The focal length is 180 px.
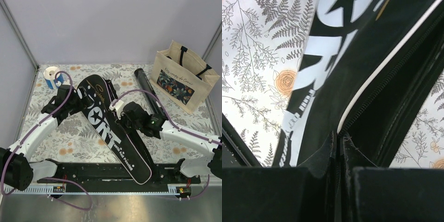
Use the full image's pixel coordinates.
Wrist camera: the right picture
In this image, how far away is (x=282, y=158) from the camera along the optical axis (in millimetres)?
276

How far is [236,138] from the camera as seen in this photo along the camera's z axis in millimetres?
294

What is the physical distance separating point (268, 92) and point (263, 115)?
0.038m

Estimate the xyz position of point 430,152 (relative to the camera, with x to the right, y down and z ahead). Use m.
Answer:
(0.157, 0.068, 0.284)

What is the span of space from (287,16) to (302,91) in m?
0.121

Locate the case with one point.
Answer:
(338, 69)

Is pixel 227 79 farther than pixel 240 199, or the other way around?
pixel 227 79

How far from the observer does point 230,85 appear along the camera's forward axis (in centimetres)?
29.2

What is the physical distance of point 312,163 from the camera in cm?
8.2

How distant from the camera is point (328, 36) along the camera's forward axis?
0.267m

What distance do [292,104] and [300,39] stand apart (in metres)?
0.102

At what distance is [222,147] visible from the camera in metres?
0.294

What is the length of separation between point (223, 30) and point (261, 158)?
21.0cm

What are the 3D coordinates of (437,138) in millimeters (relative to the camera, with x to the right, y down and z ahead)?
(168, 44, 283)

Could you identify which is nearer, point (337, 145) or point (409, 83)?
point (337, 145)

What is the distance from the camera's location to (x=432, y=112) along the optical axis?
0.282 m

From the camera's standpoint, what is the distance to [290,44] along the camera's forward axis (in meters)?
0.287

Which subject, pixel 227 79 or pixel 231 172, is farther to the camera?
pixel 227 79
